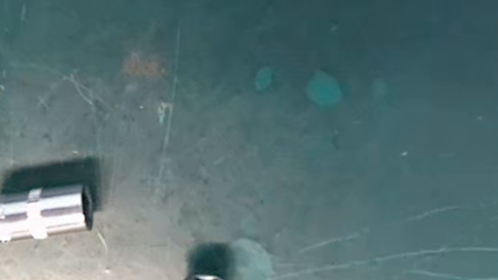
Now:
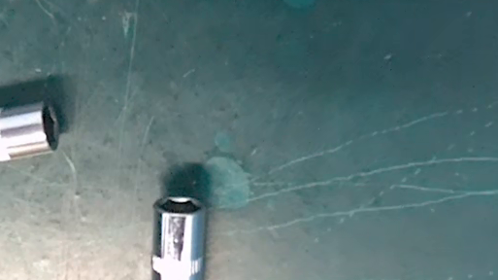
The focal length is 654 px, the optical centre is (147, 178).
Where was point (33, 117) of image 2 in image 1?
[72, 199]
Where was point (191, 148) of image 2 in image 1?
[219, 229]
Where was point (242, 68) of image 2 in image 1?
[269, 158]
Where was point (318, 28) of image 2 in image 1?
[341, 125]
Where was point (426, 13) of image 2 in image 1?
[440, 116]
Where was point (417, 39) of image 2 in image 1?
[432, 139]
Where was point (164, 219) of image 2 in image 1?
out of view
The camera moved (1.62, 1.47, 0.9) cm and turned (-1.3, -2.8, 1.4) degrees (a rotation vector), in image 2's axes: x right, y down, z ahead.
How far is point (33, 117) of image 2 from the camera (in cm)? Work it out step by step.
In image 1: (72, 199)
Lens distortion: small
With the camera's turn undone = (72, 199) rotated by (1.3, 2.8, -1.4) degrees = (105, 186)
Disparity in x = 105 - 33 = 72 px
Pixels from centre = 105 - 147 = -42 px
Depth = (focal length * move right - pixels from centre * move ahead) / disparity = (654 * 1.62 - (-42) * 0.9) / 72 = (1059.48 - (-37.8)) / 72 = 1097.28 / 72 = 15.2 cm
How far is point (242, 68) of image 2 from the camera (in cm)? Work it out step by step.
In image 1: (269, 158)
Lens distortion: small, but non-square pixels can throw off triangulation
Estimated depth: about 15.4 cm
